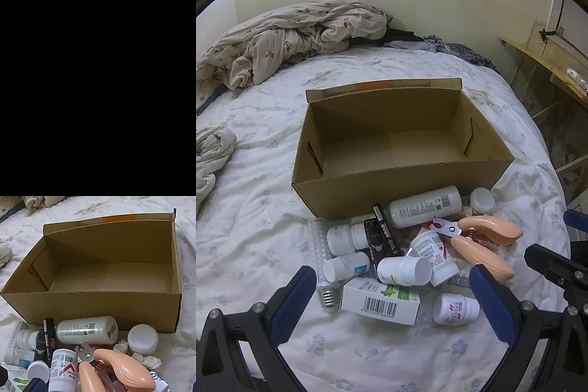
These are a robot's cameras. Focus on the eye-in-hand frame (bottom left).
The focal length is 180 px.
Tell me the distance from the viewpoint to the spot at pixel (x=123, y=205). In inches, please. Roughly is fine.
25 inches

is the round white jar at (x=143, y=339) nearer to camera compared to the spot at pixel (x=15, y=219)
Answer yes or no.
Yes

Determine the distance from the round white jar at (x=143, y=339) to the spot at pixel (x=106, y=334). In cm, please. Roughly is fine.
5 centimetres

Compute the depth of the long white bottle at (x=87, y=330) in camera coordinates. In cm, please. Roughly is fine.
23 centimetres

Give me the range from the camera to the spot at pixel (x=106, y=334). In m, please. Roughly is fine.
0.21 metres

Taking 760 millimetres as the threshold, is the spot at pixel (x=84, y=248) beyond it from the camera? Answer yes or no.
No

